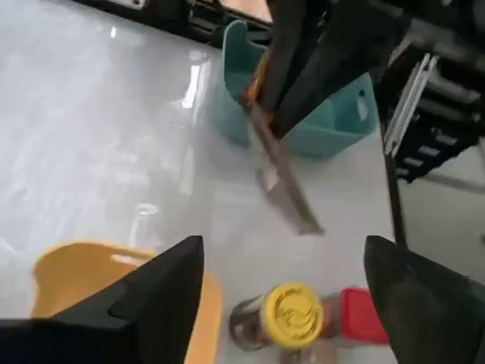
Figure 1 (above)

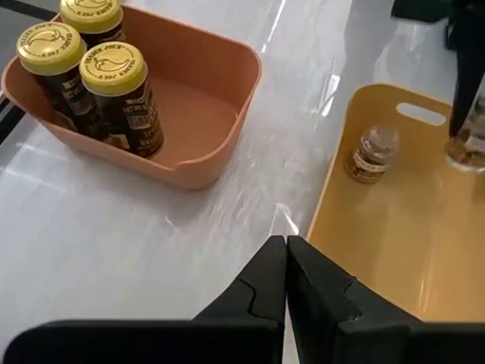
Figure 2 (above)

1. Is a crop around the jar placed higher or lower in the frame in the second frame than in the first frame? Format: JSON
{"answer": "higher"}
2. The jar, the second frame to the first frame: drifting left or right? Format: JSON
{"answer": "right"}
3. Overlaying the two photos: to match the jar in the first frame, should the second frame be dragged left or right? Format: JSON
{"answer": "right"}
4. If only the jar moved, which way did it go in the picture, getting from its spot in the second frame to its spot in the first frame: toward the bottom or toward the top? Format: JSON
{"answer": "toward the bottom"}
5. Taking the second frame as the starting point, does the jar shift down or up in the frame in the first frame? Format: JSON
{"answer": "down"}
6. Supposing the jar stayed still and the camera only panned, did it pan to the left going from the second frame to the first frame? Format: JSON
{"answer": "yes"}
